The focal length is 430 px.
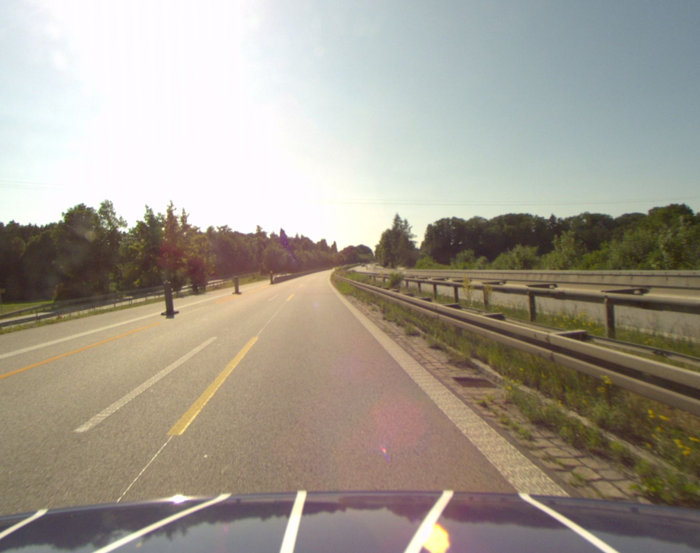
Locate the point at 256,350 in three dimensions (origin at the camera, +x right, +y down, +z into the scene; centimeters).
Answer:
(-201, 155, 887)

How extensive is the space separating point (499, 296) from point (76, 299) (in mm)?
50935

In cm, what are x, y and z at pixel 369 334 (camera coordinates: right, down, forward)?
(40, 147, 1104)

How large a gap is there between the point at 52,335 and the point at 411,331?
987cm

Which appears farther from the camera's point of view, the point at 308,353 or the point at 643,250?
the point at 643,250

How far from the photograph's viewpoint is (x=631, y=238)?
26.1 metres

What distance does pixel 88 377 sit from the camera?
21.6 feet

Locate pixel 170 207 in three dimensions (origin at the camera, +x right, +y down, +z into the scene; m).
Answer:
(-15.43, -5.85, 35.09)

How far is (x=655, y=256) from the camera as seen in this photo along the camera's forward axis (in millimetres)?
24186

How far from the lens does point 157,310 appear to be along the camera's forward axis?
59.3 feet

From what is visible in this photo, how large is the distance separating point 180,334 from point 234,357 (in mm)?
3722

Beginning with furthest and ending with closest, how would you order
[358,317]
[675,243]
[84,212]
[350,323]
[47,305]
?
1. [84,212]
2. [47,305]
3. [675,243]
4. [358,317]
5. [350,323]

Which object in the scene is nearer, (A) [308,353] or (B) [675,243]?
(A) [308,353]

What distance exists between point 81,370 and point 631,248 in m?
27.9

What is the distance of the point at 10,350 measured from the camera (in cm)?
905

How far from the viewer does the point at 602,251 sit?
96.5 feet

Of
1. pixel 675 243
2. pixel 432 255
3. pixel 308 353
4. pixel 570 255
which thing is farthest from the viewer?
pixel 432 255

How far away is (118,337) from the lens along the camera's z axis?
10813 mm

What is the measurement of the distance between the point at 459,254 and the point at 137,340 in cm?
5038

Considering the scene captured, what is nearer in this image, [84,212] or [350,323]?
[350,323]

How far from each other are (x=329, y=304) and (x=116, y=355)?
40.9ft

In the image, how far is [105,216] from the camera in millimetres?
63422

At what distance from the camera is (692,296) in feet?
45.9
